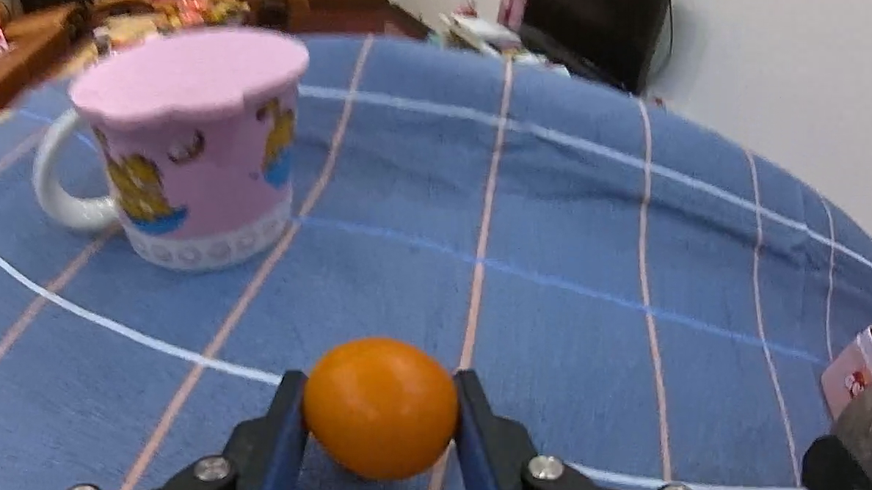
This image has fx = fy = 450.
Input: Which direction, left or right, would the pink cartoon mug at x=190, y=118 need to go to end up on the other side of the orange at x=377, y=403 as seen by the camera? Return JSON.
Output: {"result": "right"}
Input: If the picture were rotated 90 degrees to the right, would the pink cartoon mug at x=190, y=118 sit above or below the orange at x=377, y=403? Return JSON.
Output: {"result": "above"}
